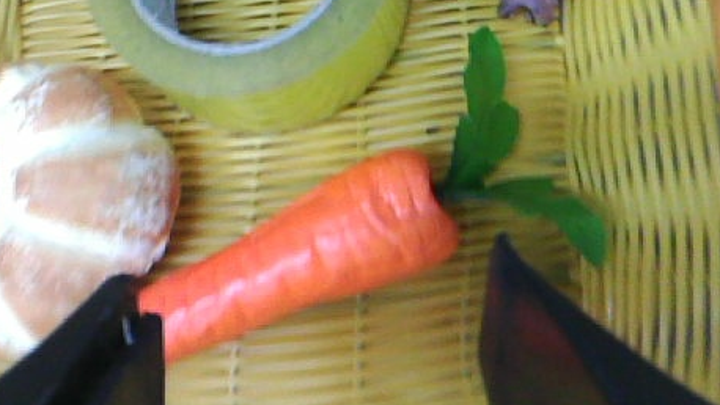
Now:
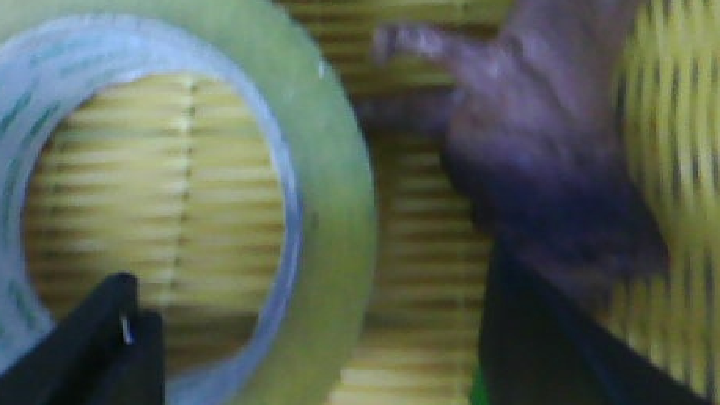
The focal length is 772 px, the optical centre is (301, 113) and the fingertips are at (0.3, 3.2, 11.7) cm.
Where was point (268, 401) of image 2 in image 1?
[343, 10]
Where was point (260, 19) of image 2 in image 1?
out of view
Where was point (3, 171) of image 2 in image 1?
out of view
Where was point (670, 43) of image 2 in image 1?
out of view
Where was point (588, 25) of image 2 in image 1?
out of view
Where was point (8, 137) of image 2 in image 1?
out of view
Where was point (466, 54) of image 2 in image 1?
out of view
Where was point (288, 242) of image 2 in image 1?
out of view
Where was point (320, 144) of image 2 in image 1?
out of view
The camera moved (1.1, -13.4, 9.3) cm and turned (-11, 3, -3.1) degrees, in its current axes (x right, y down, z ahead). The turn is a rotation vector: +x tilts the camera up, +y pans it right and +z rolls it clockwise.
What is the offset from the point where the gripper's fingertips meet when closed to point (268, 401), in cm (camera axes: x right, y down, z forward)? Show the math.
Match in image 1: (343, 10)
Lens distortion: small
With the camera's turn undone = (343, 10) rotated by (11, -3, 3.1) degrees = (313, -145)
Disparity in y = -145 - 401 = -546 px
Pixels from centre = -145 - 113 = -258 px
Depth = (focal length * move down - pixels from centre * move ahead) / disparity = (772 * (-13.4) - (-258) * 9.3) / (-546) = (-10344.8 - (-2399.4)) / (-546) = -7945.4 / (-546) = 14.6 cm
Right of the camera = (x - centre x) * depth / focal length = (268 - 301) * 14.6 / 772 = -0.6 cm
Down from the camera = (y - centre y) * depth / focal length = (401 - 113) * 14.6 / 772 = 5.4 cm
Offset = (right, down, depth) - fingertips = (-0.6, 5.4, 14.6) - (0.3, 3.2, 11.7) = (-0.9, 2.2, 2.9) cm
Between the fingers? no
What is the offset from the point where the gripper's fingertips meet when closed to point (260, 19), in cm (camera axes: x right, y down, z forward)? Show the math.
Match in image 1: out of view, so can't triangulate
Depth ~ 15.7 cm
Right of the camera = (x - centre x) * depth / focal length = (260 - 301) * 15.7 / 772 = -0.8 cm
Down from the camera = (y - centre y) * depth / focal length = (19 - 113) * 15.7 / 772 = -1.9 cm
Offset = (right, down, depth) - fingertips = (-0.8, -1.9, 15.7) - (0.3, 3.2, 11.7) = (-1.1, -5.1, 4.0) cm
Between the fingers? no
